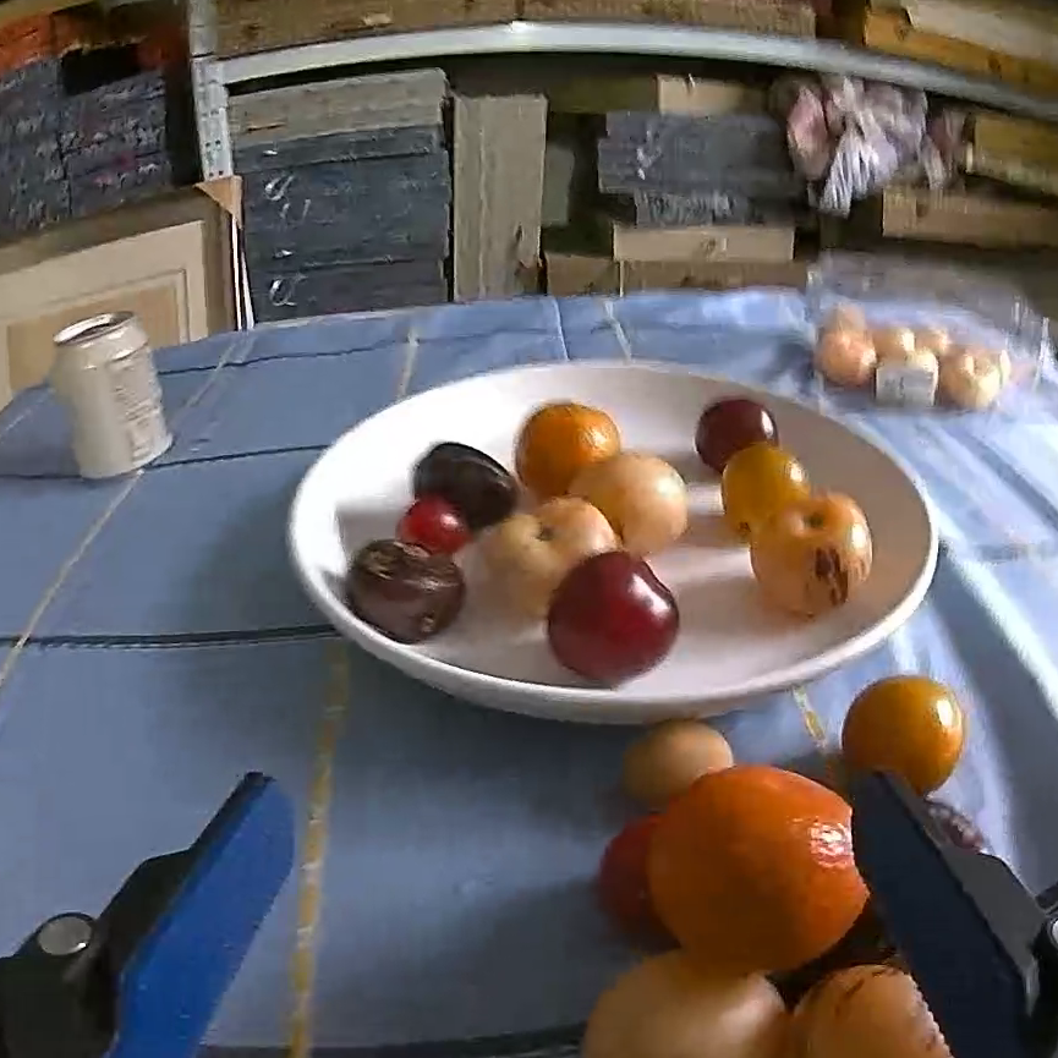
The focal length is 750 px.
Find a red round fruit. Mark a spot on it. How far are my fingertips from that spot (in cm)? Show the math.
Where the fingertips would meet: at (573, 768), depth: about 13.1 cm
Red round fruit: at (615, 619), depth: about 21.9 cm
Forward = object depth - fingertip depth = 21.9 - 13.1 = 8.8 cm
Right of the fingertips: about 1.2 cm
Down from the fingertips: about -2.1 cm
Distance = sqrt(forward^2 + right^2 + down^2) = sqrt(8.8^2 + 1.2^2 + (-2.1)^2) = 9.1 cm
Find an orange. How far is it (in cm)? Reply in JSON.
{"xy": [751, 869], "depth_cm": 12.8}
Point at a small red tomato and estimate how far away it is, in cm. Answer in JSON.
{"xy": [432, 526], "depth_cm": 28.3}
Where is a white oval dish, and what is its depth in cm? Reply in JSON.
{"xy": [738, 653], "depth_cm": 25.0}
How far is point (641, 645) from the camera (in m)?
0.220
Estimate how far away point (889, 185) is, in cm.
113.0
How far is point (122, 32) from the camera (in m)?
1.114
